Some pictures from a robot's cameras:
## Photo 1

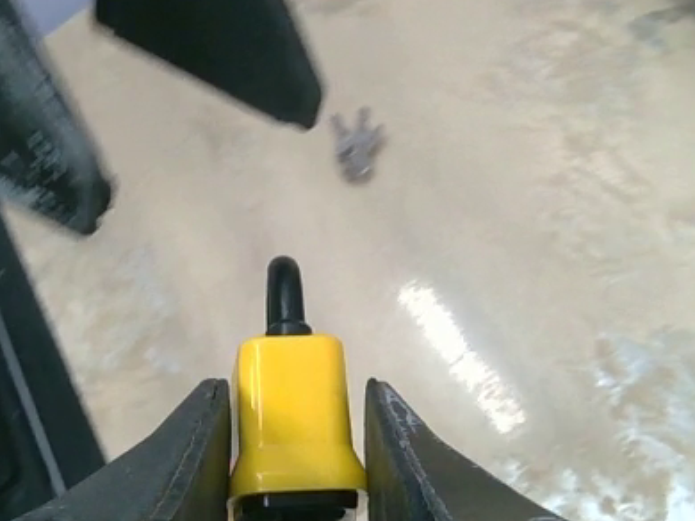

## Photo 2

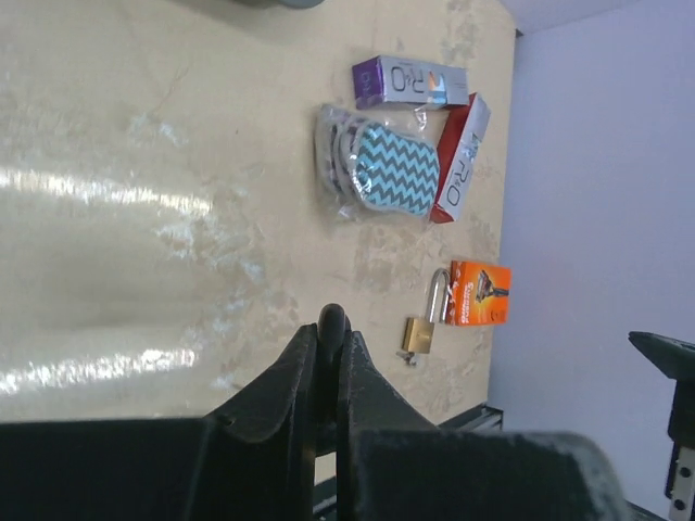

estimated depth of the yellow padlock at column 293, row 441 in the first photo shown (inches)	4.7
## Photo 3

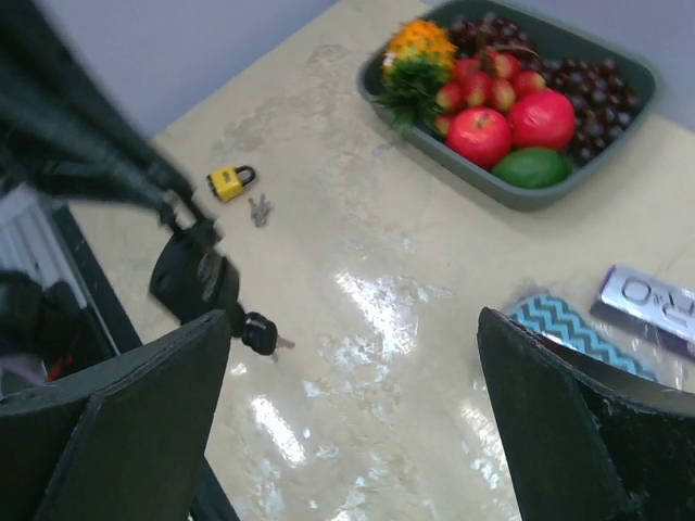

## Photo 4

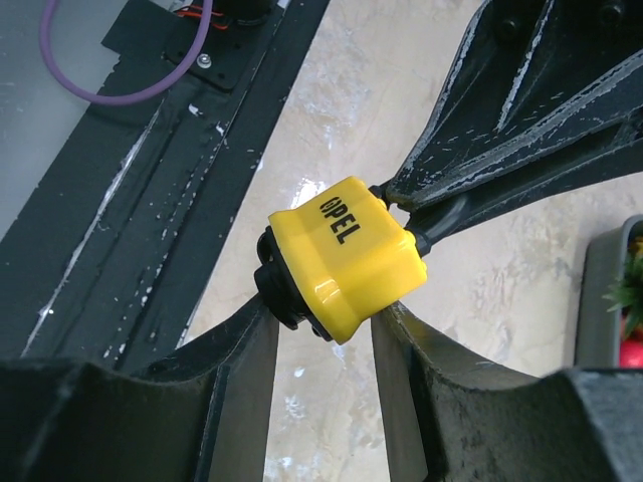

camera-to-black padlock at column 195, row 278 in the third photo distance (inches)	10.0
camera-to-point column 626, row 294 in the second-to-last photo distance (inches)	16.5
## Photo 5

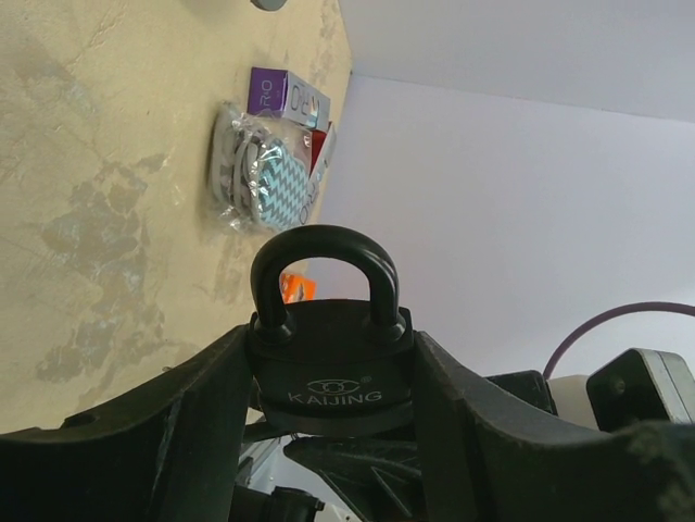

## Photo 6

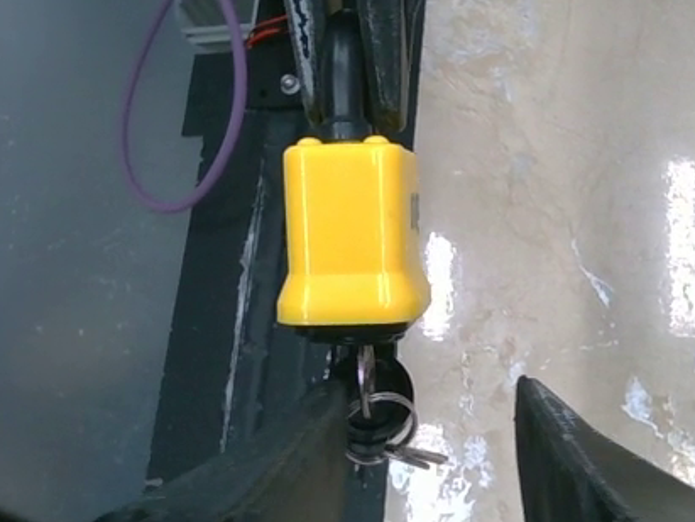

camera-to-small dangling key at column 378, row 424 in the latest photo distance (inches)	5.9
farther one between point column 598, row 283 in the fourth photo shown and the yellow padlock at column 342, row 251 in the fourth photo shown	point column 598, row 283 in the fourth photo shown
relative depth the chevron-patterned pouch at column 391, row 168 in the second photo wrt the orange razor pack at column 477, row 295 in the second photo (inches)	-9.7
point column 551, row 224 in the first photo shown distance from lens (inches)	15.9
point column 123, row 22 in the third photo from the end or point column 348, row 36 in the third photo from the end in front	point column 123, row 22 in the third photo from the end
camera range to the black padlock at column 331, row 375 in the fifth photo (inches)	4.9
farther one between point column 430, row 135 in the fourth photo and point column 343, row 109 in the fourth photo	point column 343, row 109 in the fourth photo
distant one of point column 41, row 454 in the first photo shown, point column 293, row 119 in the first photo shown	point column 41, row 454 in the first photo shown
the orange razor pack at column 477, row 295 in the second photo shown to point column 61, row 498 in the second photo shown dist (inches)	27.0
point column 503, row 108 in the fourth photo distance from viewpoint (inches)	4.6
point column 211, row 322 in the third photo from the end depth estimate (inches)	13.6
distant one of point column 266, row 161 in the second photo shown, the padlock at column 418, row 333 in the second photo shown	padlock at column 418, row 333 in the second photo shown
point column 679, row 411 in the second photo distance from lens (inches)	10.8
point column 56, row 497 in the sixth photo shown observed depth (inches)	17.1
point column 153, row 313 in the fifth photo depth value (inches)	13.9
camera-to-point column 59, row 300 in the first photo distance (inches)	18.3
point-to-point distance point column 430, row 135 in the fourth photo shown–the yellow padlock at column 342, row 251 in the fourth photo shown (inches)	2.0
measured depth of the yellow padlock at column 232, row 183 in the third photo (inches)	24.6
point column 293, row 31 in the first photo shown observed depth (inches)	7.0
